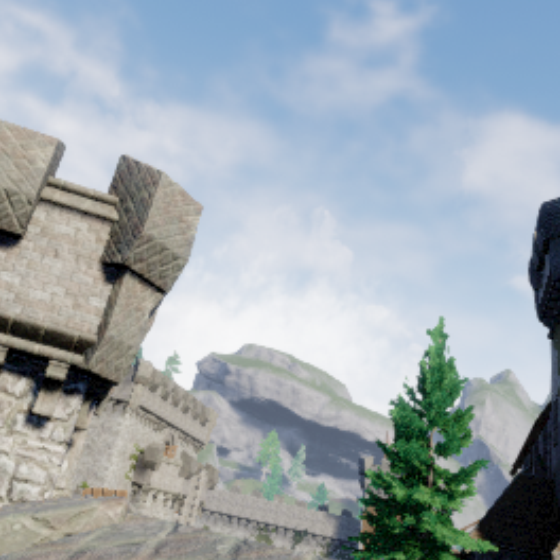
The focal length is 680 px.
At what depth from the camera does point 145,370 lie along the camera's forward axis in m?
61.4

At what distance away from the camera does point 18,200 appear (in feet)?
36.5

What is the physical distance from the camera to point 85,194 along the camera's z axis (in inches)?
474

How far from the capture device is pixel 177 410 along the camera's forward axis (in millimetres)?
69899

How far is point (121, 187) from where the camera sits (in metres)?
12.3

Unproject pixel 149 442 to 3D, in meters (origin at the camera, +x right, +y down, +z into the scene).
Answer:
(-12.12, 14.31, 65.51)

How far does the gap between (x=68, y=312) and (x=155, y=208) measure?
88.5 inches

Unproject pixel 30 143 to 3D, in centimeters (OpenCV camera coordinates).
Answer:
(-431, -242, 1139)

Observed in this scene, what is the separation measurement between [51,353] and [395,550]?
19.1 meters

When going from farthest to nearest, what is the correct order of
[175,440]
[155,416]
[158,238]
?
[175,440] → [155,416] → [158,238]

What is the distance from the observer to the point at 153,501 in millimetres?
62909

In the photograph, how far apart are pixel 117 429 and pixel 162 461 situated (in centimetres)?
557

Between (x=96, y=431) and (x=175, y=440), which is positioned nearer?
(x=96, y=431)

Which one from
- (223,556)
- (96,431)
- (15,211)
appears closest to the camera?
(223,556)

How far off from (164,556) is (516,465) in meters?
45.4

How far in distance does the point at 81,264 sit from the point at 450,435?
61.7 ft

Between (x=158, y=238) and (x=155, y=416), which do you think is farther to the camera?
(x=155, y=416)

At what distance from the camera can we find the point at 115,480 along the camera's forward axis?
5995 cm

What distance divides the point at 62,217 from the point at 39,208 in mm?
420

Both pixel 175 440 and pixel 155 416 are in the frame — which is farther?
pixel 175 440

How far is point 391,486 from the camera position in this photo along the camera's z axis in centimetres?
2677

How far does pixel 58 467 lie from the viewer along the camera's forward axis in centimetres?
1135

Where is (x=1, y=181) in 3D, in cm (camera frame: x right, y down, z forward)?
(-465, -170, 1107)
